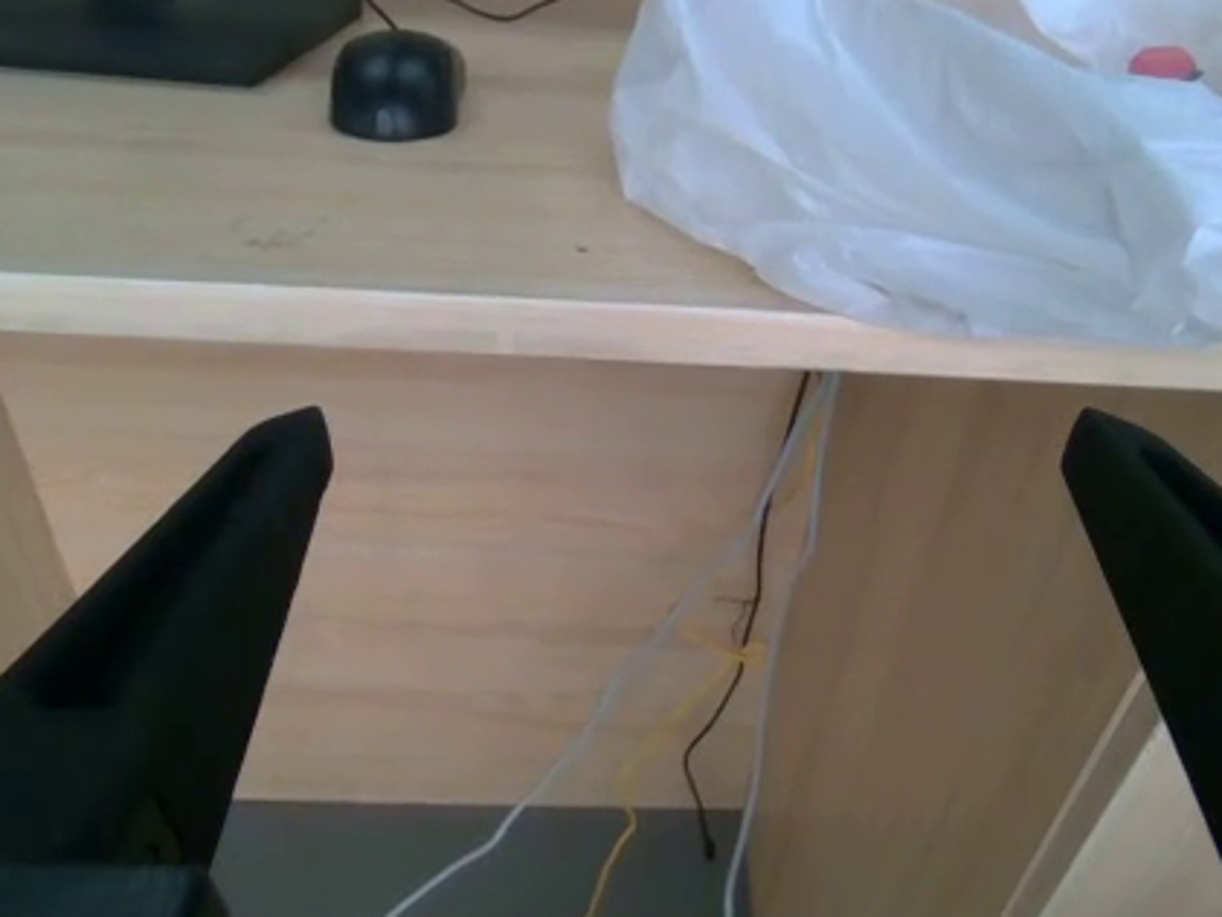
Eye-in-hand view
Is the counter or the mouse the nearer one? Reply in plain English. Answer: Between the counter and the mouse, the one that comes first in depth is the counter.
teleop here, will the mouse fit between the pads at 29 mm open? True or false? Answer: False
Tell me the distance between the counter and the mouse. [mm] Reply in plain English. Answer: As the crow flies, the counter to the mouse is 125 mm.
